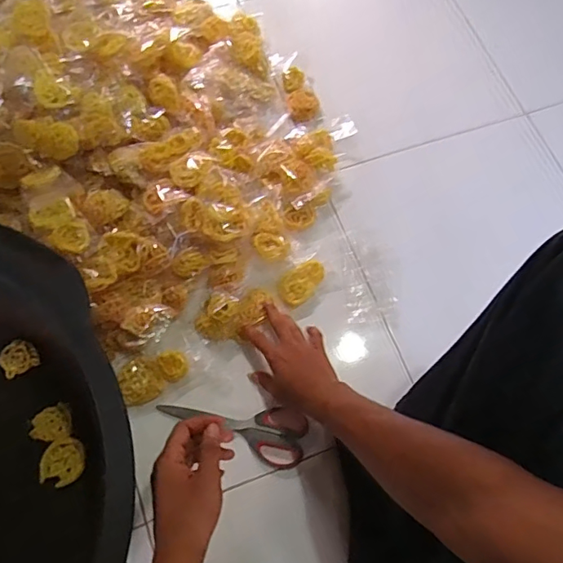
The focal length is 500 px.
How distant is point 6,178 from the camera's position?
28.78 inches

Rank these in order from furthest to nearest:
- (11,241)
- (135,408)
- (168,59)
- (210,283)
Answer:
(168,59)
(210,283)
(135,408)
(11,241)

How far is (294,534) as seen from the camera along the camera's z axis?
636 millimetres

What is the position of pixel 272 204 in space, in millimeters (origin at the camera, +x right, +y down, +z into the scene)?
(-14, -115, 753)

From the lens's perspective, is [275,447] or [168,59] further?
[168,59]

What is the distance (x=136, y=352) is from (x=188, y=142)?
0.32 metres

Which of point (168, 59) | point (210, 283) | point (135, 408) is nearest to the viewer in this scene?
point (135, 408)

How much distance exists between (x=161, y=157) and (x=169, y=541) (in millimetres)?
509

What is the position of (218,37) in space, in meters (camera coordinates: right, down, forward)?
(-0.104, -0.403, 0.831)

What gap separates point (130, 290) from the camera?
697mm

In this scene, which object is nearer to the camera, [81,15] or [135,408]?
[135,408]

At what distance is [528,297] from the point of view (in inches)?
16.09

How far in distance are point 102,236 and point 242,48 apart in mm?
399

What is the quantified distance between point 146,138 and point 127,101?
63 millimetres

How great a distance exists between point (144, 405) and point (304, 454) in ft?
0.73

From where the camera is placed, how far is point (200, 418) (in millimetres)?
508

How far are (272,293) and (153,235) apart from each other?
0.621ft

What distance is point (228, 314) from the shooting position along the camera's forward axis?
2.281 feet

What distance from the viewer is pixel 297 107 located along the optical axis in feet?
2.78

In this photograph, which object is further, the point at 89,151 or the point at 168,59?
the point at 168,59

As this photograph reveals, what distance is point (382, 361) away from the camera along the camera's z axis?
0.71m

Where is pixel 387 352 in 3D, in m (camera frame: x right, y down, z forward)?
(0.150, 0.102, 0.716)

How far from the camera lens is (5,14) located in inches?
30.28
